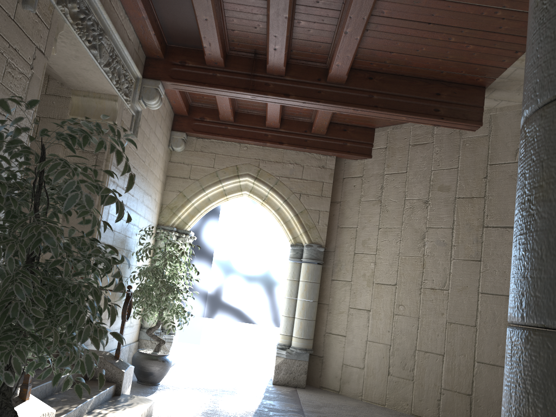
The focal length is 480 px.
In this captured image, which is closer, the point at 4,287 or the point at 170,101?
the point at 4,287

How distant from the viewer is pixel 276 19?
3712mm

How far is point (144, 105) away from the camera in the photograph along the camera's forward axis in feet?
15.4

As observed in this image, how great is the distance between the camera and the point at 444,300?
5121 mm

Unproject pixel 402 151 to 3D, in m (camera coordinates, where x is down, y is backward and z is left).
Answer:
(-0.96, -5.82, -1.51)

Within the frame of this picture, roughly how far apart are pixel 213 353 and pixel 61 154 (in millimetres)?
4733

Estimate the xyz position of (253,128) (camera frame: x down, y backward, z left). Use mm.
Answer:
(-1303, -6113, 314)

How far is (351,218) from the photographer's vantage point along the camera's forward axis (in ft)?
20.2

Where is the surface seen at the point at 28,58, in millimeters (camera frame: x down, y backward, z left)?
(-935, -2605, 1351)

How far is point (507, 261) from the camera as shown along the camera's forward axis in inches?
187

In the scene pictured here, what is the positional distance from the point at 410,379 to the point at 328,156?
289 centimetres

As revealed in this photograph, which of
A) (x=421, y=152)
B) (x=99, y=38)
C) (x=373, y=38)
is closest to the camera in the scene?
(x=99, y=38)

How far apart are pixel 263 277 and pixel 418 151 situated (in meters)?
3.36

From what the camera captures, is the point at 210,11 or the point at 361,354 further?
the point at 361,354

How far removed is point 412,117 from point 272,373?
367cm

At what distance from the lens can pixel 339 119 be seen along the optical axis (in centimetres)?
602

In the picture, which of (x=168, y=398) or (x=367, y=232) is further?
(x=367, y=232)

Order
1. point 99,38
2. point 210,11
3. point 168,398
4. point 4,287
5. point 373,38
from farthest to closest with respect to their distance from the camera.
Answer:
point 168,398, point 373,38, point 210,11, point 99,38, point 4,287

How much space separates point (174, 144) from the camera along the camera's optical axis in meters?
6.04

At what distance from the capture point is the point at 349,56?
4.11 meters

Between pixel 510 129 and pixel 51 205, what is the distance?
466cm

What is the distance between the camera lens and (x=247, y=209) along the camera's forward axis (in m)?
8.01

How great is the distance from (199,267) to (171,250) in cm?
284
